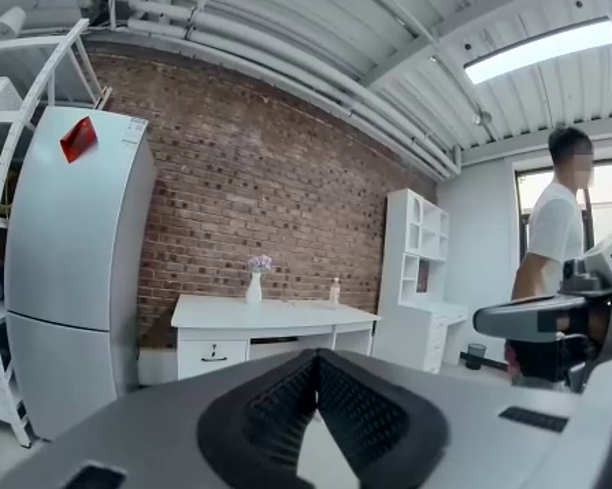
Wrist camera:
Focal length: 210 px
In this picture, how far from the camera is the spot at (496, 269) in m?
1.99 m from the camera.
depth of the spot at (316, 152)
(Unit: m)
Roughly 1.80 m.
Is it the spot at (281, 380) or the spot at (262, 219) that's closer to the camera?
The closer one is the spot at (281, 380).
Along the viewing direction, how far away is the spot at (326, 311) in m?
About 1.34 m from the camera.
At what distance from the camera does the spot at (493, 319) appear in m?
It's about 0.15 m away.
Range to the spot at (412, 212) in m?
It's roughly 1.98 m from the lens.
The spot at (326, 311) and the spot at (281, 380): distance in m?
Looks like 1.34 m.
